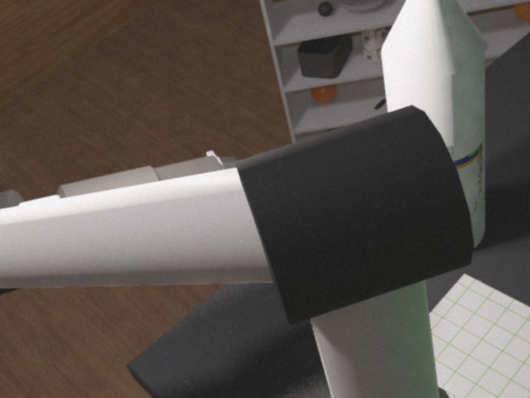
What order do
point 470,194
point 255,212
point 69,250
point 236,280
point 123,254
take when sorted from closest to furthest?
point 255,212, point 236,280, point 123,254, point 69,250, point 470,194

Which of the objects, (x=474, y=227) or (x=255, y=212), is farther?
(x=474, y=227)

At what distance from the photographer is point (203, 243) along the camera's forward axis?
0.363 meters

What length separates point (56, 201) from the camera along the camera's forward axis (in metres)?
0.495

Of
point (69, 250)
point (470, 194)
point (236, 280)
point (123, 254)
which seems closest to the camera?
point (236, 280)

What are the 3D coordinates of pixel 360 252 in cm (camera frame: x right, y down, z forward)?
(3.8, 2.1, 30.1)

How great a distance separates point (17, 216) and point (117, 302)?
1.637 metres

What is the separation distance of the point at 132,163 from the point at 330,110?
70.4cm

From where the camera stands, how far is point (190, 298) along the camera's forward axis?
80.96 inches

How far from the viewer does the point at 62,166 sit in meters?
2.583

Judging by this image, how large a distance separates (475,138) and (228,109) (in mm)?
1971

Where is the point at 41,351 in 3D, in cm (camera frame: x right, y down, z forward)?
(-59.5, 40.5, 203.2)

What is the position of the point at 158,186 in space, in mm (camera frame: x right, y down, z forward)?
(-57, -6, 406)

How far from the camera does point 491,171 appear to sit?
869mm

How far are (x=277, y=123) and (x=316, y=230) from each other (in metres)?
2.233

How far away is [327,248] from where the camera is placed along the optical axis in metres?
0.299

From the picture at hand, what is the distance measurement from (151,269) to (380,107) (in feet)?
6.132

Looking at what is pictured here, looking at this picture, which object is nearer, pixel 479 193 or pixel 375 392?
pixel 375 392

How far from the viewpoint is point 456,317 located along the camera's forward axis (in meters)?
0.740

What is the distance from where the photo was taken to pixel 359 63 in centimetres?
212.2

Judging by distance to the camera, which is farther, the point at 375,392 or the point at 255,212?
the point at 375,392

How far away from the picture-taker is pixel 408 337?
0.354m

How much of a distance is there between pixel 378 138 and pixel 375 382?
0.126 meters
